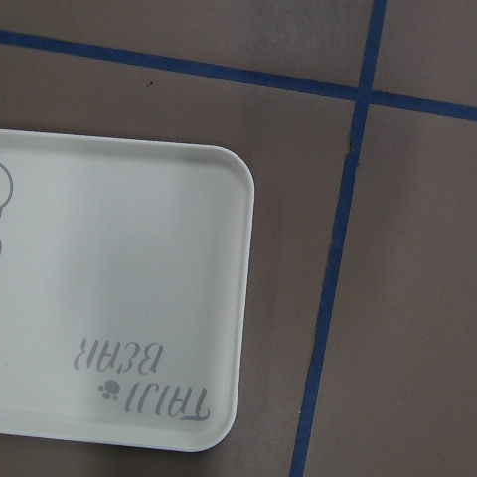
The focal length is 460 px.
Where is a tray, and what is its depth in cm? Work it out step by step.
Position in the image: (88, 257)
Edges: (69, 440), (93, 137)
Size in the image = sqrt((93 - 69)^2 + (440 - 137)^2) = 304 px
Physical size: about 22.6 cm
Depth = focal length * physical size / size in the image = 460 * 22.6 / 304 = 34.2 cm
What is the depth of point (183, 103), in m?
0.347
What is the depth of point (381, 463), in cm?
34.4
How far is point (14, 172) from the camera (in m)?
0.348
